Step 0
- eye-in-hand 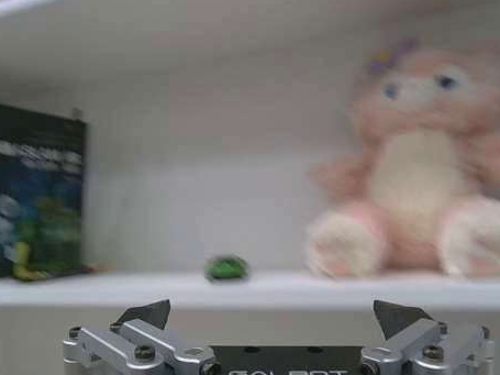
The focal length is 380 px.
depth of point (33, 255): 21.7 inches
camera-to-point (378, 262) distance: 14.3 inches
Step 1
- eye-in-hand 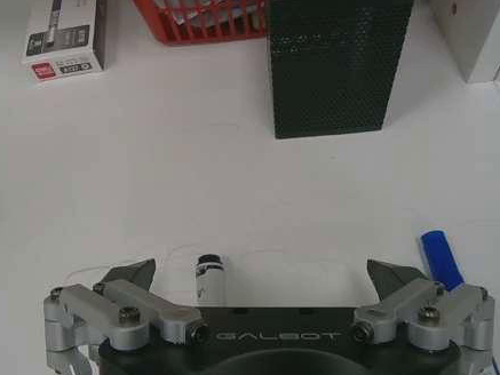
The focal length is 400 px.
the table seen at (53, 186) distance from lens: 10.9 inches
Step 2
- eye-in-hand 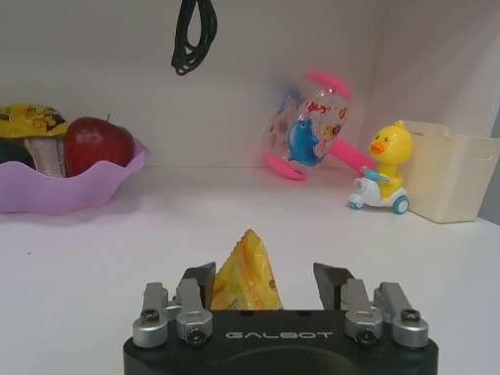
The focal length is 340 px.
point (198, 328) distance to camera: 4.1 inches
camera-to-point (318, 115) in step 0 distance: 22.9 inches
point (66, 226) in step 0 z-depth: 23.4 inches
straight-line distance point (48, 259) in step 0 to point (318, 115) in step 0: 18.1 inches
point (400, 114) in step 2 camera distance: 23.2 inches
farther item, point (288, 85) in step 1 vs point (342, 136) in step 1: point (342, 136) in step 1
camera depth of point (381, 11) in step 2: 23.3 inches
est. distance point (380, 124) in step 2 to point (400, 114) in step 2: 1.7 inches
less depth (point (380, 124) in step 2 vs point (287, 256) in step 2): point (287, 256) in step 2
